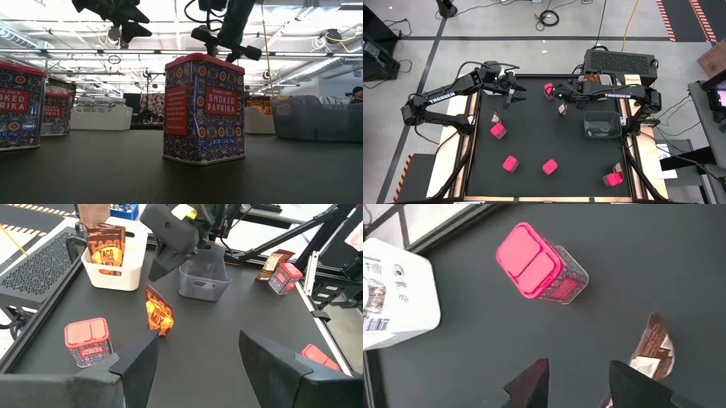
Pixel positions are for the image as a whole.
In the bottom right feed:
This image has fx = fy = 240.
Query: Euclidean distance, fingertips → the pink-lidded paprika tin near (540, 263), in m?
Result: I'd put it at 0.132 m.
